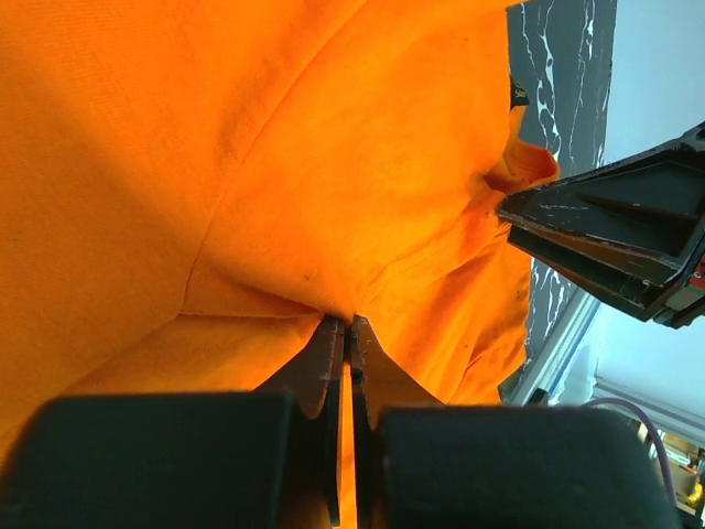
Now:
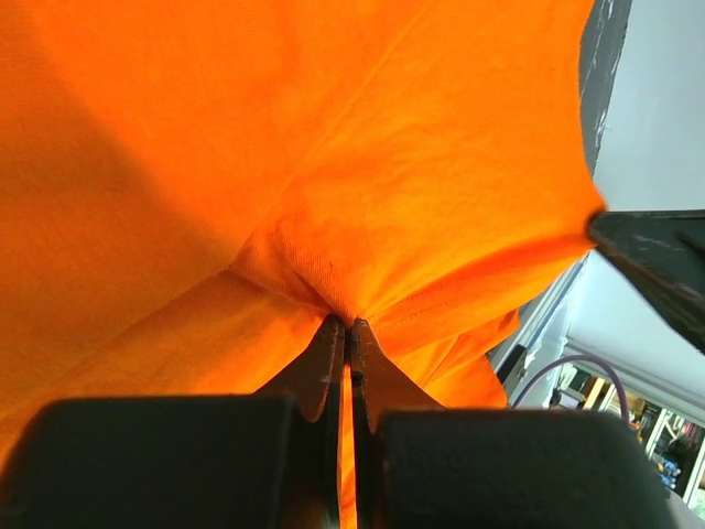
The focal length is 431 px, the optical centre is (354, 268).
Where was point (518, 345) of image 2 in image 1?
[538, 388]
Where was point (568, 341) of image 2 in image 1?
[598, 380]
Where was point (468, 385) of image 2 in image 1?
hidden
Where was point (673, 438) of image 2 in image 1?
out of view
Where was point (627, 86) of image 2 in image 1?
[622, 120]
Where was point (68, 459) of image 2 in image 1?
on the gripper
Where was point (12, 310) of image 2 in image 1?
out of view
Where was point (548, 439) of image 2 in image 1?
on the gripper
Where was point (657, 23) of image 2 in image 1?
[642, 60]
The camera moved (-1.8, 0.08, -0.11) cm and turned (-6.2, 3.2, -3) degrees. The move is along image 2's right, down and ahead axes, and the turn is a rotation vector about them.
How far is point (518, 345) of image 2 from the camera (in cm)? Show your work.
Same point in image 1: (538, 388)
Lens distortion: small
Without the rotation = (538, 388) rotated by (6.2, -3.2, 3) degrees = (501, 345)
Parallax in x = 501 − 518 = -17 px
Pixels from centre = 501 − 354 = 147 px
Depth = (focal length × move right − pixels from centre × move ahead) / parallax = (431 × (-1.8) − 147 × (-0.11)) / (-17) = (-775.8 − (-16.17)) / (-17) = -759.63 / (-17) = 44.7 cm
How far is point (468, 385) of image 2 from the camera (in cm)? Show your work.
Same point in image 1: hidden, so can't triangulate
Depth ≈ 33.7 cm
